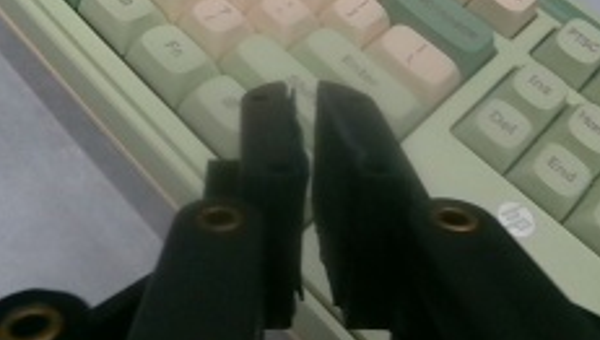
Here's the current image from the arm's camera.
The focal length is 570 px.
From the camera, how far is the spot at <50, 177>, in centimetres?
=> about 15.5 cm
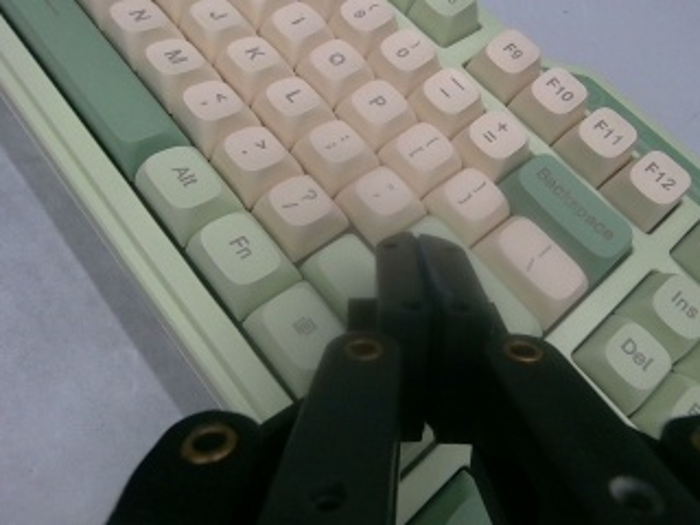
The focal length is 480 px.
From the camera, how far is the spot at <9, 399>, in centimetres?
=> about 11.4 cm
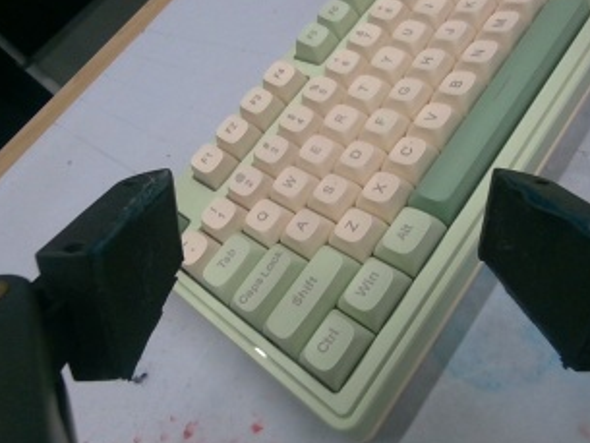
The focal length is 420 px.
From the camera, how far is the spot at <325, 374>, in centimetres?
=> about 13.6 cm
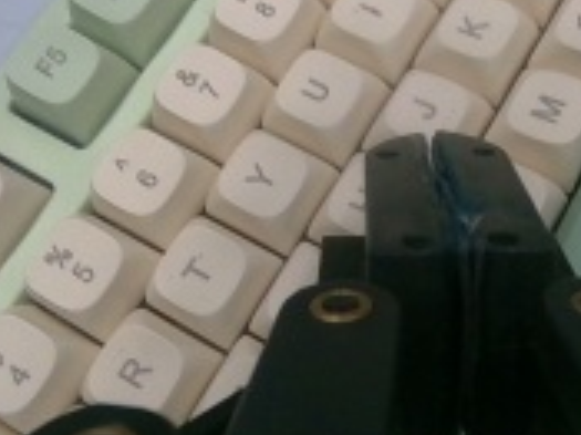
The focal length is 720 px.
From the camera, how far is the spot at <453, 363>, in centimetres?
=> about 8.6 cm
